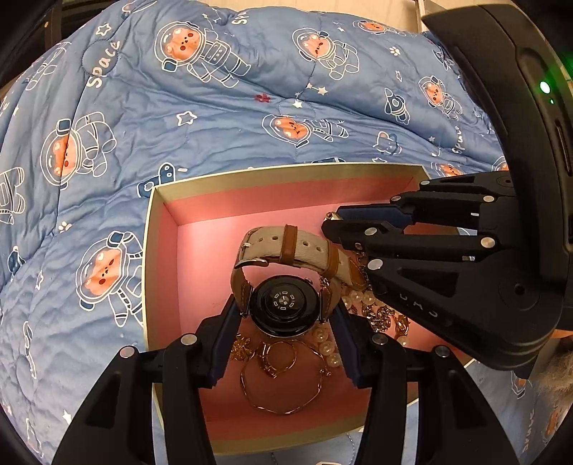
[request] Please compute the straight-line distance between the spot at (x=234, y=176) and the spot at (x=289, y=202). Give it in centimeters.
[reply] Roughly 5.1 centimeters
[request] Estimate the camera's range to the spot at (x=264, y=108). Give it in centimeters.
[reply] Roughly 26.4 centimeters
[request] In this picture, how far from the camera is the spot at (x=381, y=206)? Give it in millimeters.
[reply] Roughly 129 millimeters
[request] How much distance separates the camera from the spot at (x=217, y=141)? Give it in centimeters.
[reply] Roughly 22.8 centimeters
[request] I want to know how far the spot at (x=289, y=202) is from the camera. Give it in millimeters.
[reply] Roughly 163 millimeters
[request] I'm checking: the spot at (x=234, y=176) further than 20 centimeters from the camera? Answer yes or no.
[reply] No
